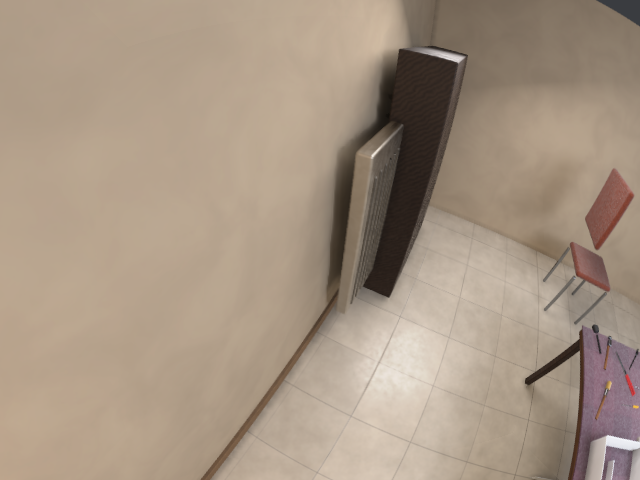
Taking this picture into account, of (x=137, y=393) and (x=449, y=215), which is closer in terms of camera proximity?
(x=137, y=393)

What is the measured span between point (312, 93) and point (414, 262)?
2.12m

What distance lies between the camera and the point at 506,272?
2550 mm

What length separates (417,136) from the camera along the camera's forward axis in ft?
4.56

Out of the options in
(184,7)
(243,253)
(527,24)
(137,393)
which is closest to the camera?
(184,7)

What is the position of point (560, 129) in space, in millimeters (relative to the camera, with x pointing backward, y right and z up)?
(-1912, 2315, 1064)

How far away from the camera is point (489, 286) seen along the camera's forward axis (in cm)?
242.3

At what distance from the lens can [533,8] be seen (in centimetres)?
138.0

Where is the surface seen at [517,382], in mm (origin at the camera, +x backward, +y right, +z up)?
(-1714, 1591, -1148)

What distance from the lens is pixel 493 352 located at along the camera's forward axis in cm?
193.0

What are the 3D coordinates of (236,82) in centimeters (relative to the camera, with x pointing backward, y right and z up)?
(-56.9, -19.2, 36.2)

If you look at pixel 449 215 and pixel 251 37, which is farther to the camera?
pixel 449 215

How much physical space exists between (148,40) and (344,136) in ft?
3.26

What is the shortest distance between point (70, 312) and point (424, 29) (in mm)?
2709

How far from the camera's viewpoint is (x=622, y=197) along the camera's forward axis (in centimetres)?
126.8

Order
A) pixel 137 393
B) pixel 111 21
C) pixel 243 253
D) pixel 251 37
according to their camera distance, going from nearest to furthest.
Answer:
pixel 111 21, pixel 251 37, pixel 137 393, pixel 243 253

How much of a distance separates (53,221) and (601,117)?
11.508 ft

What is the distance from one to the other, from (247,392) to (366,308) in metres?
1.22

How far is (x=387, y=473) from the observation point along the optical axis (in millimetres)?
1338

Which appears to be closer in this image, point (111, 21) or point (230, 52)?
point (111, 21)

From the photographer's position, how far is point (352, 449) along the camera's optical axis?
1467 mm

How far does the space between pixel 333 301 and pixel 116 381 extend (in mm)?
1779

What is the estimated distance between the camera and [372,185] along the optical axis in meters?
1.24
